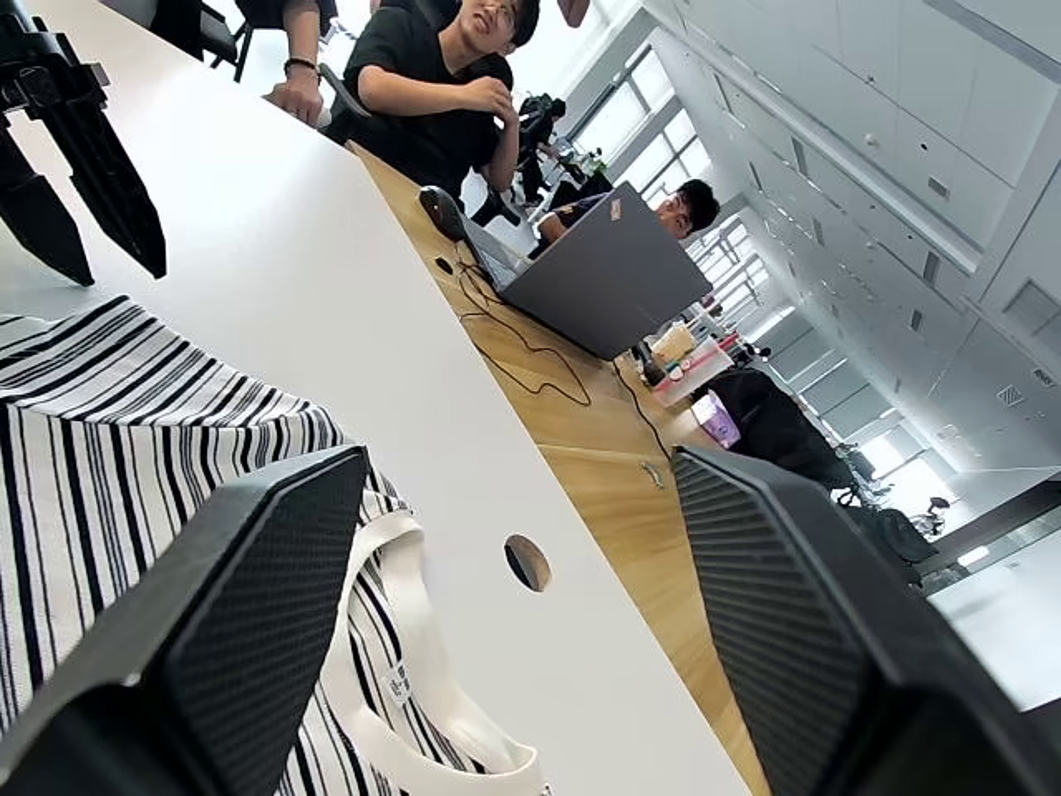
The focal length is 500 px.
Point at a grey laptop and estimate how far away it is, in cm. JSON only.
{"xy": [597, 274], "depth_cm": 77.4}
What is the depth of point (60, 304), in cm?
25.1
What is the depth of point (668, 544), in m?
0.62
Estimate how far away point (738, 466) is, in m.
0.08
